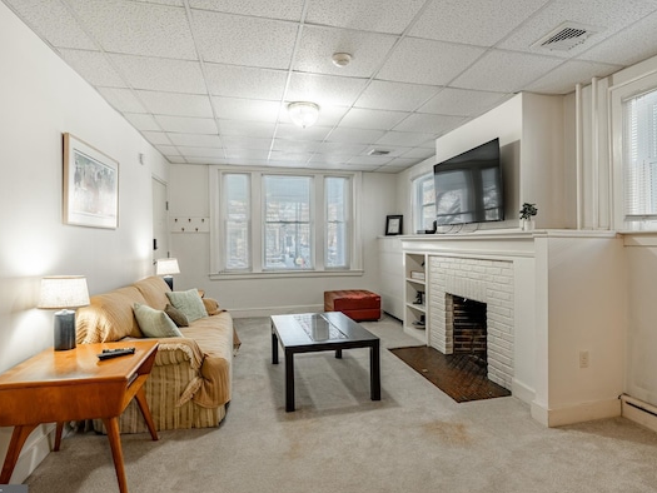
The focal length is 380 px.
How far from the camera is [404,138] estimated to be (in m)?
4.51

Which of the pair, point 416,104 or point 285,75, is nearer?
point 285,75

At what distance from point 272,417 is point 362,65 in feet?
8.40

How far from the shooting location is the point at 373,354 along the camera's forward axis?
2.93 metres

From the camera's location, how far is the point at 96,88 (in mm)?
3068

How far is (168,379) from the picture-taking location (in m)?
2.52

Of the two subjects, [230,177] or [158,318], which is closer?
[158,318]

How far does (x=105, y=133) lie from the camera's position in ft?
11.0

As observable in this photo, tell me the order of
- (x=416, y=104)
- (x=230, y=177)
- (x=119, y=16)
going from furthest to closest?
(x=230, y=177), (x=416, y=104), (x=119, y=16)

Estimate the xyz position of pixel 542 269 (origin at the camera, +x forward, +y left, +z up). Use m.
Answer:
(2.53, -1.46, -0.16)

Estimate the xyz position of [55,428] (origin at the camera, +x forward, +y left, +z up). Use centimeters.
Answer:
(235, 165, -110)

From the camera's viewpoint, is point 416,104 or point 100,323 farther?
point 416,104

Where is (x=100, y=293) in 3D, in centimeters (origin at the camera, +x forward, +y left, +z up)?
(325, 191, -39)

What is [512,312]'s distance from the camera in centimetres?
305

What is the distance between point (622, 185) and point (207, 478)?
3.27m

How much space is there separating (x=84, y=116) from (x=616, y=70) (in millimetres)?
3942

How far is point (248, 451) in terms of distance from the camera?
7.43 feet

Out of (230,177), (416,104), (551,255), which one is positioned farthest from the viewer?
(230,177)

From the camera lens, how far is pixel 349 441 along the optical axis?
2352 millimetres

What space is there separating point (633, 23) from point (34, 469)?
13.7ft

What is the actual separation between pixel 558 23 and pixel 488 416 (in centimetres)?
253

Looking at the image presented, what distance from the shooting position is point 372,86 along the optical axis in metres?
3.02

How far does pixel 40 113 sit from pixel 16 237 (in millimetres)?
792
